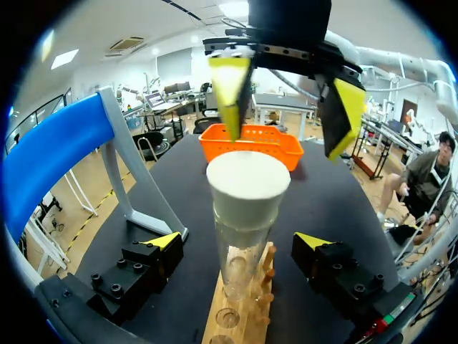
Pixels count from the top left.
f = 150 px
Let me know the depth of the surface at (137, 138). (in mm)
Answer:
971mm.
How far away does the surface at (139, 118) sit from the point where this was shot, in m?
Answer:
3.801m.
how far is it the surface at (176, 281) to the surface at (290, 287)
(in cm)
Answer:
17.8cm.
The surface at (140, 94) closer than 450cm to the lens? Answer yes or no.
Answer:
Yes.
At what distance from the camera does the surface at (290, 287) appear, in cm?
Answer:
17.9cm.
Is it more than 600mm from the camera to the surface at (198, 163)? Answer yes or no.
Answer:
No.
